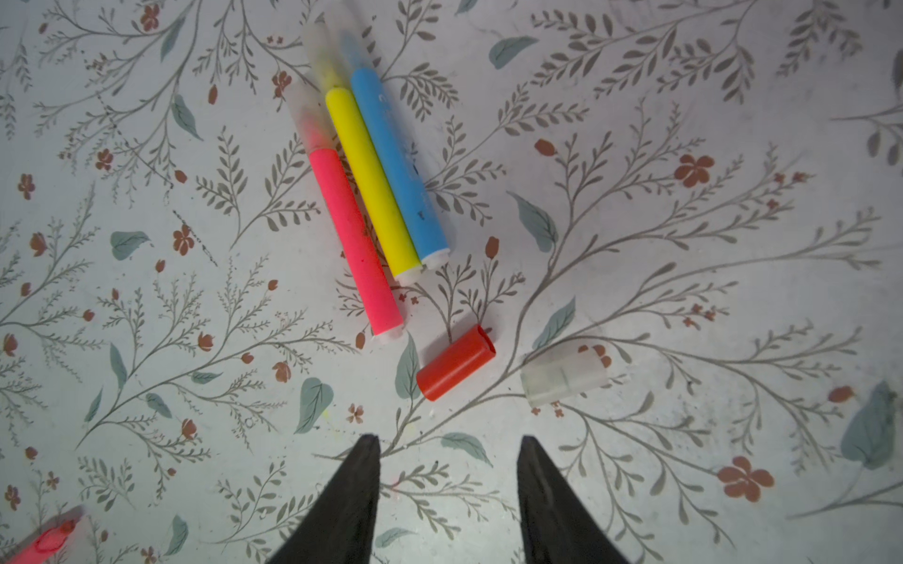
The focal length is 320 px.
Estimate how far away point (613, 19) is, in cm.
14.3
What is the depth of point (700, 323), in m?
0.138
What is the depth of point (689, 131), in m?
0.137
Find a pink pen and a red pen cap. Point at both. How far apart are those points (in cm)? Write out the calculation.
Pink pen: pixel (305, 104), depth ≈ 16.9 cm
Red pen cap: pixel (471, 351), depth ≈ 14.6 cm
Gap across the image ≈ 14.8 cm
Depth gap = 16.9 − 14.6 = 2.3 cm
Total distance = √(gap across the image² + depth gap²) = √(14.8² + 2.3²) = 15.0 cm
